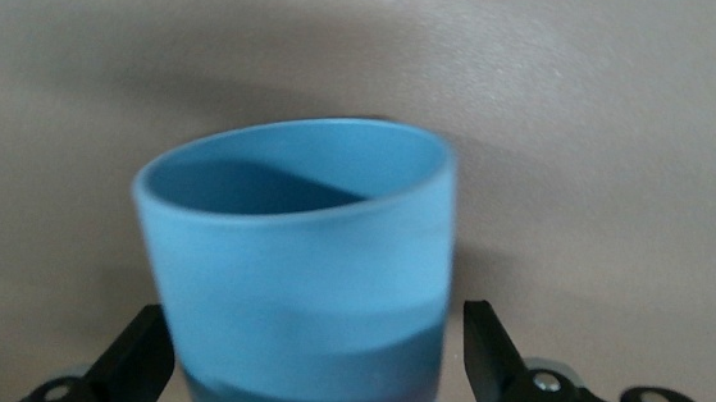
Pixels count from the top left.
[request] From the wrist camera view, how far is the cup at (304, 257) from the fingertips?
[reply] Right now, the cup at (304, 257) is 7.1 cm from the gripper tips.
